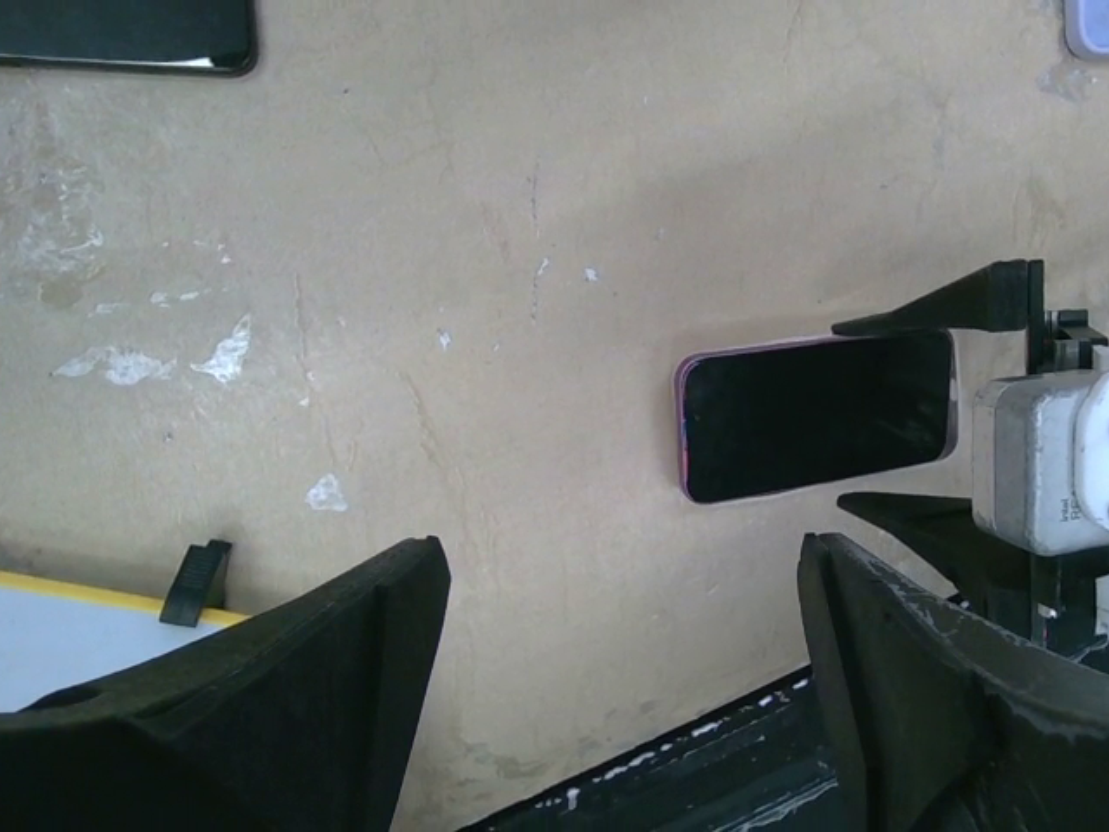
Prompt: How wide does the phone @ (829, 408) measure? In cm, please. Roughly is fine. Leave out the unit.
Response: 7

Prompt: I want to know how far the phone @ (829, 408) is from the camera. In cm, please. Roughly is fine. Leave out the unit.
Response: 36

